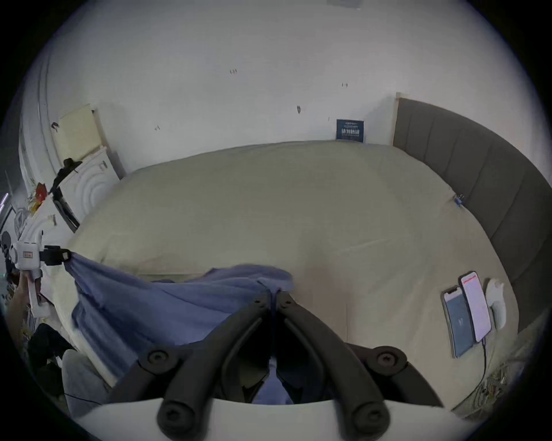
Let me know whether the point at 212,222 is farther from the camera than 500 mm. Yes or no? No.
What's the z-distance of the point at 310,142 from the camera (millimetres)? ~821 mm.
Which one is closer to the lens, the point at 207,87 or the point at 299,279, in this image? The point at 299,279.
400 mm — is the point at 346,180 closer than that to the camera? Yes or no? No.
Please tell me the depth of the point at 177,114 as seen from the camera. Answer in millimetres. ~783 mm.
